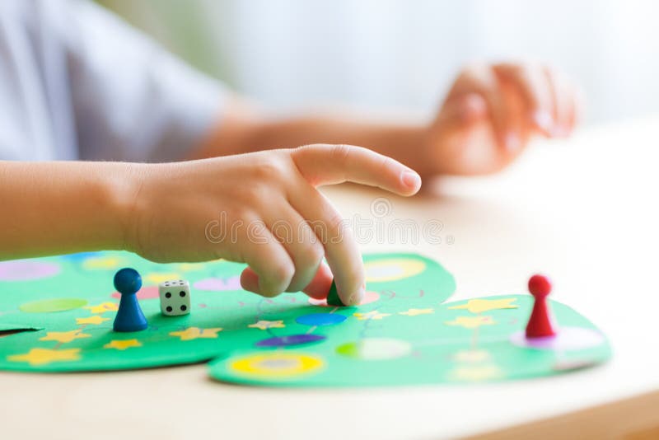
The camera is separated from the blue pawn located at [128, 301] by 48.0cm.
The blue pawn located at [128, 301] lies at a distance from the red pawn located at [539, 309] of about 16.4cm.
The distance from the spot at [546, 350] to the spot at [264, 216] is 12.7cm.
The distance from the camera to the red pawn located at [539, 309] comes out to 44.9cm.
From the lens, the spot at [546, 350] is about 43.0cm away.
